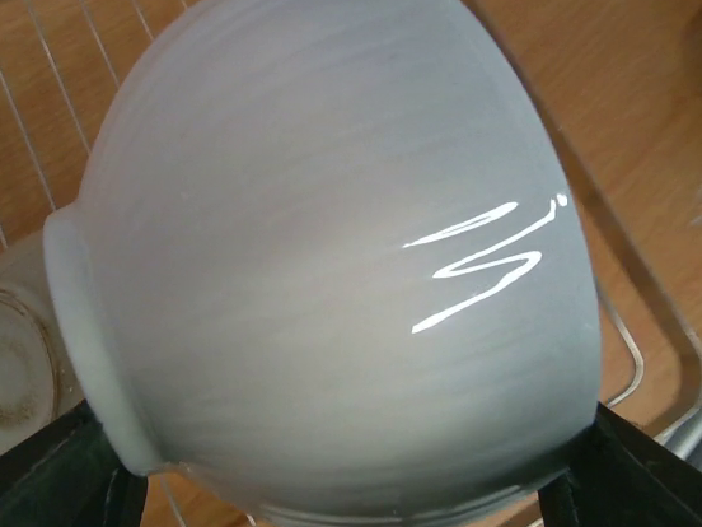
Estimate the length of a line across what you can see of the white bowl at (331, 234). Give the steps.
True size ≈ 7.2 cm
Edges: (71, 357), (562, 170)
Size in pixels = √((562 − 71)² + (357 − 170)²) = 525 px
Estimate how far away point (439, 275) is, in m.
0.061
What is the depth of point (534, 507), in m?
0.290
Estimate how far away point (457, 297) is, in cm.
6.1
